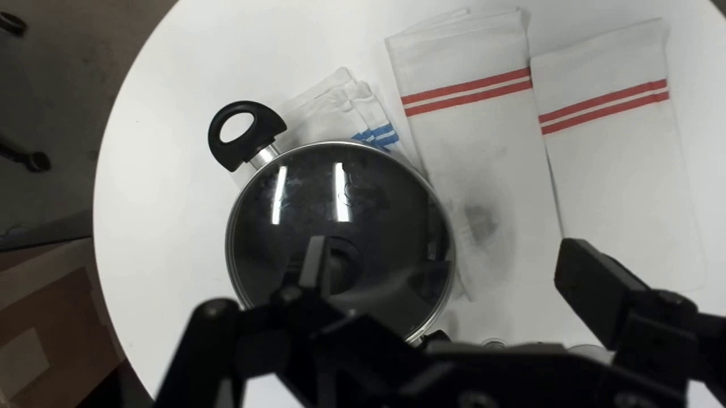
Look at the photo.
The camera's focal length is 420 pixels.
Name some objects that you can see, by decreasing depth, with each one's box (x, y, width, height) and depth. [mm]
1. brown cardboard box: [0, 239, 124, 169], 768 mm
2. white red-striped towel: [386, 8, 175, 293], 489 mm
3. white red-striped towel: [531, 20, 174, 271], 485 mm
4. black pot with lid: [208, 101, 247, 240], 428 mm

